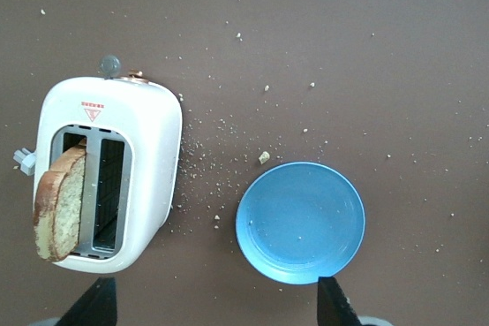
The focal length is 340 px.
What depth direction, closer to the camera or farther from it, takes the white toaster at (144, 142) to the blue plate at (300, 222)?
Farther
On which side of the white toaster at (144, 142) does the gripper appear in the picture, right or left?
Right
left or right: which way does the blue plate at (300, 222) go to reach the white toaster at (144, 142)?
Left
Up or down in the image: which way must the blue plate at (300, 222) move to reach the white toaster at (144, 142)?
Up
